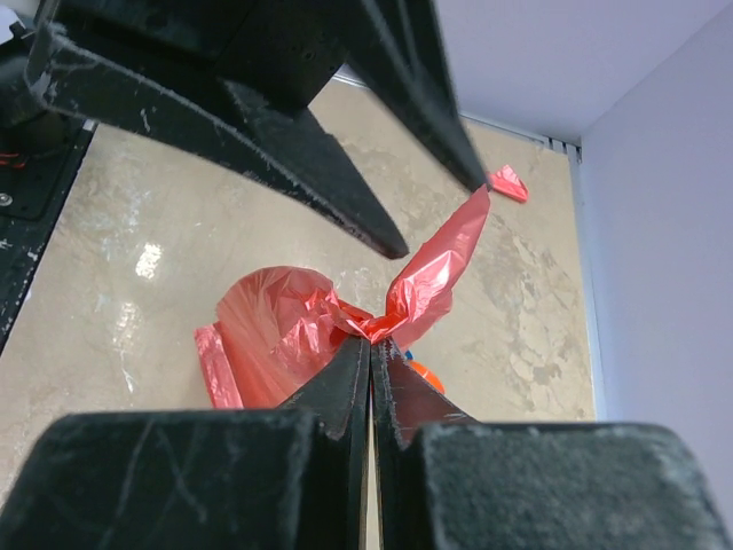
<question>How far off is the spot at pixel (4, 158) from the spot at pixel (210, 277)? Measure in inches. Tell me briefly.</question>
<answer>roughly 10.0 inches</answer>
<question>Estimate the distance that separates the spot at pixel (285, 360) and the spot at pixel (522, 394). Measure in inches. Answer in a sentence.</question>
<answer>It's about 20.2 inches.</answer>
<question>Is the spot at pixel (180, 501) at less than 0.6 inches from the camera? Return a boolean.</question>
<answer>False</answer>
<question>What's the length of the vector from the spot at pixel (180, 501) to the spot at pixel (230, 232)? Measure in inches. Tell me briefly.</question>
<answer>21.7 inches</answer>
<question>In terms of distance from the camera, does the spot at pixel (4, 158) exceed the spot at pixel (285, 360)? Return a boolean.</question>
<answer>True</answer>
